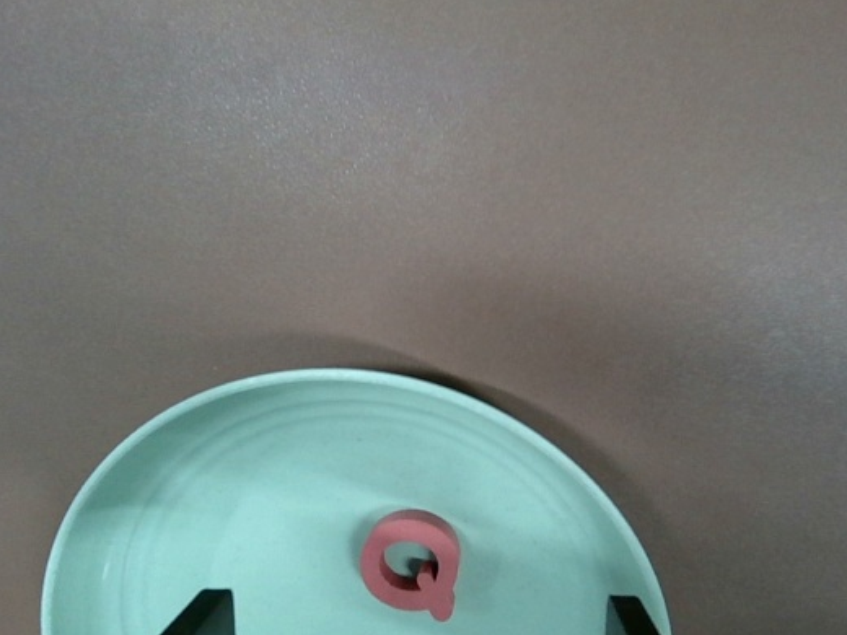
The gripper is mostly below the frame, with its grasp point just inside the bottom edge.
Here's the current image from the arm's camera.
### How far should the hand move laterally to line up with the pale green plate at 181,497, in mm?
Looks like 82 mm left.

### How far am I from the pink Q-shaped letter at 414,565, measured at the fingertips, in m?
About 0.05 m.

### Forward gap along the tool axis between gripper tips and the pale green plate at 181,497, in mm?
About 44 mm along the axis.

